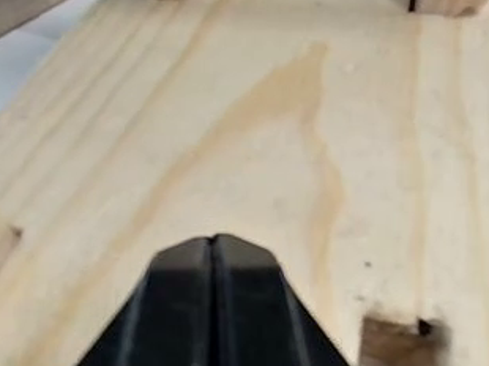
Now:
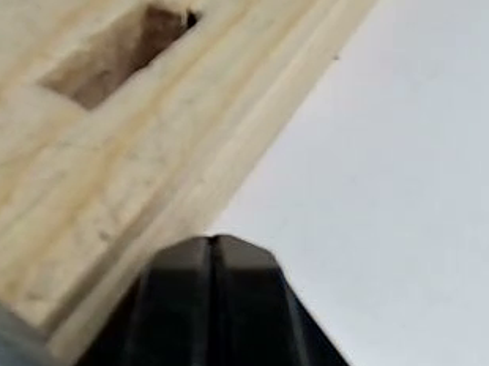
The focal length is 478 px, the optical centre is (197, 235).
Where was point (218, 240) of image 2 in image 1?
on the gripper
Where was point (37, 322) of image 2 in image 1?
out of view
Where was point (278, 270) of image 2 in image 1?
on the gripper
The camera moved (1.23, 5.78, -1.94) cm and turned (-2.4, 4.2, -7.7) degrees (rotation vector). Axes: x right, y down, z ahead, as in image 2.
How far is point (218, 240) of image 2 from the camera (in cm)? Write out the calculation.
In image 1: it moves with the camera, so can't triangulate
Depth ~ 8.5 cm
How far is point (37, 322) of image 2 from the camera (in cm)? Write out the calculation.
In image 1: out of view, so can't triangulate
Depth ~ 7.0 cm
